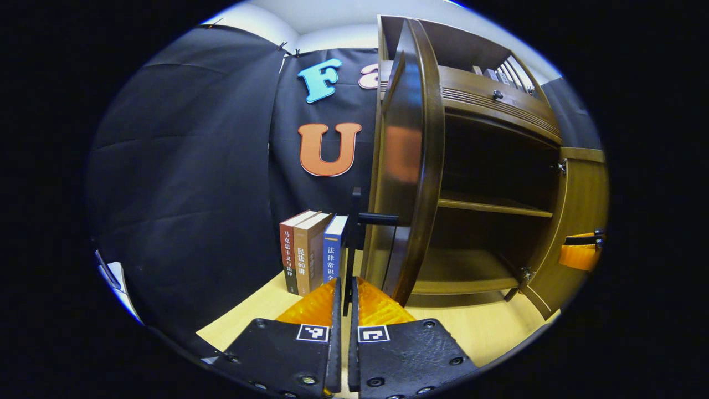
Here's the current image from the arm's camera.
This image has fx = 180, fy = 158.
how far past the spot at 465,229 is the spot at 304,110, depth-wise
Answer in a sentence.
Compared with the spot at 465,229, the spot at 304,110 is farther from the lens by 0.142 m.

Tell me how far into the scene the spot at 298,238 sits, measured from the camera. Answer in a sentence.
From where the picture was taken, the spot at 298,238 is about 0.391 m away.

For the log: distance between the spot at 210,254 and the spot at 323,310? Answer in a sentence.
Measured point to point, the spot at 210,254 and the spot at 323,310 are 0.766 m apart.

